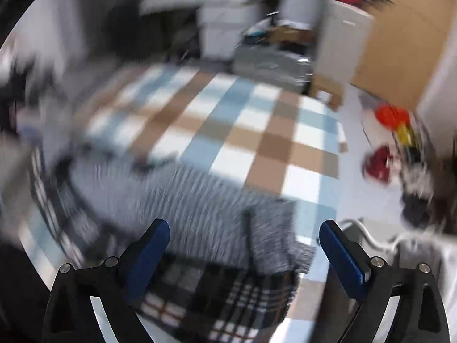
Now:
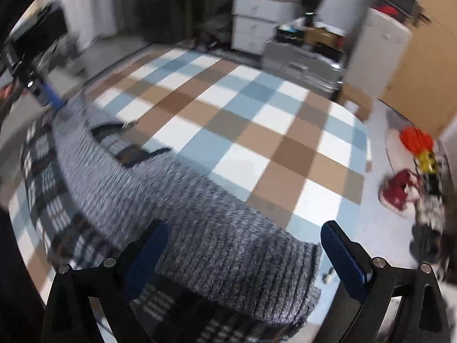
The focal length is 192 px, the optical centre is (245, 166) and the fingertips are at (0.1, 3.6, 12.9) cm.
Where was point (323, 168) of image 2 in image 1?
[301, 154]
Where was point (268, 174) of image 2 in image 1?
[256, 164]
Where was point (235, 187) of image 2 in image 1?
[231, 177]
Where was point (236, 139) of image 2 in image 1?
[225, 140]
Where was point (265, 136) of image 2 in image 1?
[248, 133]
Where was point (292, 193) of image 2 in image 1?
[278, 177]
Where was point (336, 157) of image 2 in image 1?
[311, 143]
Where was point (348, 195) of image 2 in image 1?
[327, 172]
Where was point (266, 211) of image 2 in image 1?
[259, 194]
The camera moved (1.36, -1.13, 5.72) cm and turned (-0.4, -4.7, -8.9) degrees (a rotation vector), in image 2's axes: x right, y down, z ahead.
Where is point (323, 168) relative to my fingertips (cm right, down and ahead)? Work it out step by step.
In image 1: (301, 154)
Lens distortion: small
With the camera's turn undone = (301, 154) rotated by (0.4, 4.7, 8.9) degrees = (320, 163)
Disparity in y = 163 - 168 = -5 px, too small to triangulate
Estimated depth: about 29.5 cm
Right of the camera: about 12.6 cm
Down from the camera: about 0.4 cm
From the fingertips = (right, down, depth) - fingertips = (12.6, 0.4, 29.5) - (0.1, 3.6, 12.9) = (12.5, -3.2, 16.6) cm
Is that point where the fingertips would close? no
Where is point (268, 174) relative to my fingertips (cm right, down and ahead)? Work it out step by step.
In image 1: (256, 164)
Lens distortion: small
With the camera's turn undone = (256, 164) rotated by (0.4, 4.7, 8.9) degrees = (272, 166)
Disparity in y = 166 - 174 = -8 px, too small to triangulate
Estimated depth: about 28.0 cm
Right of the camera = (x - centre x) * depth / focal length = (268 - 245) * 28.0 / 192 = 3.4 cm
Down from the camera = (y - centre y) * depth / focal length = (174 - 166) * 28.0 / 192 = 1.2 cm
From the fingertips = (right, down, depth) - fingertips = (3.4, 1.2, 28.0) - (0.1, 3.6, 12.9) = (3.3, -2.4, 15.1) cm
Is that point where the fingertips would close? no
